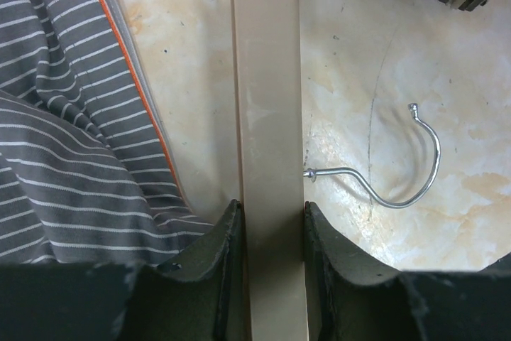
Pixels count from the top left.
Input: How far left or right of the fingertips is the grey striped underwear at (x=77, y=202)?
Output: Left by 0.085 meters.
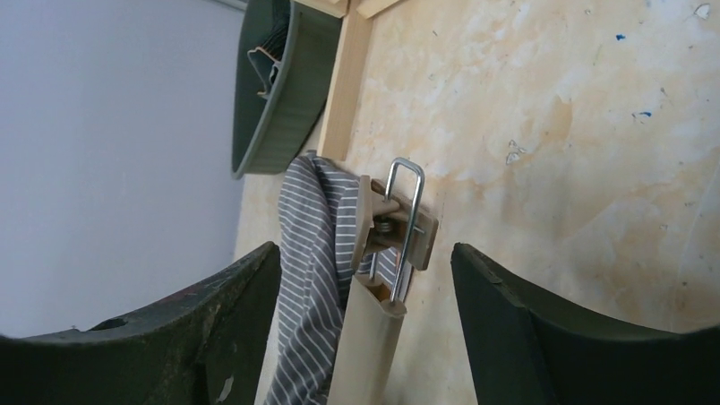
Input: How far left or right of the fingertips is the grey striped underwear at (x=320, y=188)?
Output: Left by 0.048 meters.
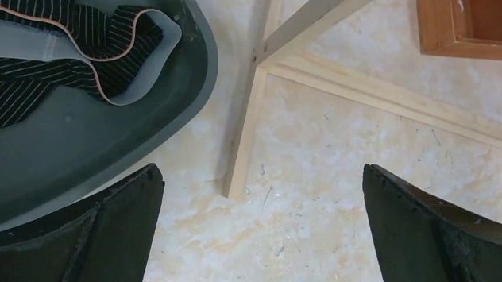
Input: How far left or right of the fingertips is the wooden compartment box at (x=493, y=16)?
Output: Right by 0.285 meters.
